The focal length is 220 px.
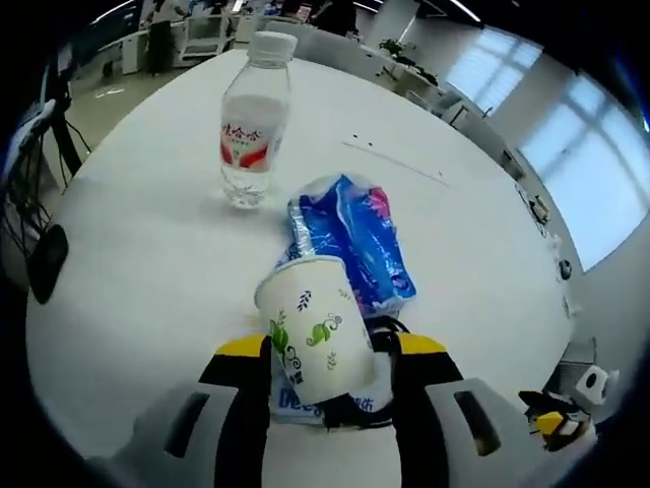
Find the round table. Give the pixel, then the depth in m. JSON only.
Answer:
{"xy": [153, 234], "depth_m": 0.167}

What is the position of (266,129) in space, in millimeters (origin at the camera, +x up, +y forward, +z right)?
(85, 142, -49)

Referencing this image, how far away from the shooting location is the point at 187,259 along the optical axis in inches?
6.79

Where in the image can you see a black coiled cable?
[385, 328]

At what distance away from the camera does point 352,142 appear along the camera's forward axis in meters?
0.370

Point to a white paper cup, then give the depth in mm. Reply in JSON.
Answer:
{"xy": [313, 330], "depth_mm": 104}

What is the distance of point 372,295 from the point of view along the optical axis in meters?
0.175

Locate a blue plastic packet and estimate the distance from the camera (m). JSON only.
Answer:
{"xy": [359, 236], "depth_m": 0.202}

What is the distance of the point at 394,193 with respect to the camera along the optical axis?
1.097ft

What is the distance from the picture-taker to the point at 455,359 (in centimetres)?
22.0

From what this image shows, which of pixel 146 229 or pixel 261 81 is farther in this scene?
pixel 146 229

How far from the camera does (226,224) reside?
0.206 meters

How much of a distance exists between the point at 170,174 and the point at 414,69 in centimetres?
353.3

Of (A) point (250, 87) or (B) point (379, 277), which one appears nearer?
(A) point (250, 87)

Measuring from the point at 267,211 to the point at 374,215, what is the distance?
11.8cm

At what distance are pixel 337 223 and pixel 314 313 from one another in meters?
0.109

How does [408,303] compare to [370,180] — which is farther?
[370,180]

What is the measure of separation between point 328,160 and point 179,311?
285 millimetres

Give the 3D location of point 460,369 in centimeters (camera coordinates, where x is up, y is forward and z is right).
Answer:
(-17.5, 21.5, 17.7)

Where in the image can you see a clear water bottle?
[255, 119]

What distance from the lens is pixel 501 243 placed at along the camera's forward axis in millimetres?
434

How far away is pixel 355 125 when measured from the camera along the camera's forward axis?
416 mm
